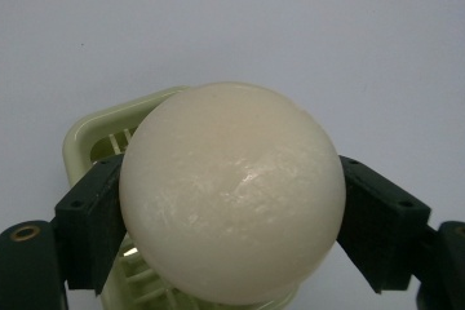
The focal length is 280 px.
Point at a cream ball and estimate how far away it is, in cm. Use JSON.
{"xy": [231, 185], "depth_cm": 6.8}
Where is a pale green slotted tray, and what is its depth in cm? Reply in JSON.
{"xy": [137, 291], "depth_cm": 12.7}
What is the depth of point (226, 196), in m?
0.068
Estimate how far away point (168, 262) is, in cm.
6.9
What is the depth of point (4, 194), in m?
0.163
